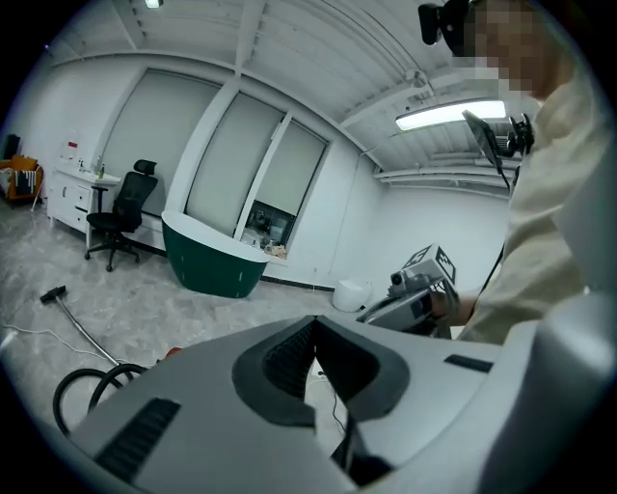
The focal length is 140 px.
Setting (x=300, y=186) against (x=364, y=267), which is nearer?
(x=300, y=186)

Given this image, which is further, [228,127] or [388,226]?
[388,226]

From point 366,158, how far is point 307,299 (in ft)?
9.03

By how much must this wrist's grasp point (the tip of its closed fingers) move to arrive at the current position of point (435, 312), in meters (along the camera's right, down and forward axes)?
(0.157, 0.035, 0.040)

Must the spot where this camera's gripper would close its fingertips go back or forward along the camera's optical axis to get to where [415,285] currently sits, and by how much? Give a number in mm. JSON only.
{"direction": "forward", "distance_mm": 77}

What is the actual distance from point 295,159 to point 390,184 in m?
1.97

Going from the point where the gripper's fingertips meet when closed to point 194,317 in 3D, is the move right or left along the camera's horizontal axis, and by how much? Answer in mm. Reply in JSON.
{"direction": "left", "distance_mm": 990}

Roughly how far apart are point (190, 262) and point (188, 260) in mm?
25

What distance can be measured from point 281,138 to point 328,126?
0.79 metres

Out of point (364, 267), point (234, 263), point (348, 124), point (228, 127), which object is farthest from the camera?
point (364, 267)

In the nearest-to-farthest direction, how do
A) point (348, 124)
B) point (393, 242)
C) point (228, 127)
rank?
point (228, 127) → point (348, 124) → point (393, 242)

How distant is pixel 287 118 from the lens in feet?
5.63

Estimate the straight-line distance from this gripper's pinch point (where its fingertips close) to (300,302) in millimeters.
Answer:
2056

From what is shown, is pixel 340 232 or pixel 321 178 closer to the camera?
pixel 321 178

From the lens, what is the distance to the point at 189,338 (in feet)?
2.51

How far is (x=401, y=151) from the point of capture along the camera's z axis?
77.46 inches

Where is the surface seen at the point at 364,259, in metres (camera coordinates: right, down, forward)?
(1.050, 0.252, 2.767)

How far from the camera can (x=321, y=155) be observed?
223.2cm

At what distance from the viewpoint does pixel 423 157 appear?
1.82 m

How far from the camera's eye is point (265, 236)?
2243 mm

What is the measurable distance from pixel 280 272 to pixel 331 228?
1.14 meters

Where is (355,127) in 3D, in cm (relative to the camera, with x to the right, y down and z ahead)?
(69.5, -188.7, 189.1)

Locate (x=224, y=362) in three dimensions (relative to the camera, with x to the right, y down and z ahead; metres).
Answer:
(-0.046, 0.061, 0.058)

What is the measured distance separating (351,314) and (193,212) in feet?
9.31

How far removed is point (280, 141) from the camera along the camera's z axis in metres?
1.88

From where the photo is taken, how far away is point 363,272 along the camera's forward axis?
269.6 centimetres

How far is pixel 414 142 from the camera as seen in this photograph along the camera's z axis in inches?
64.28
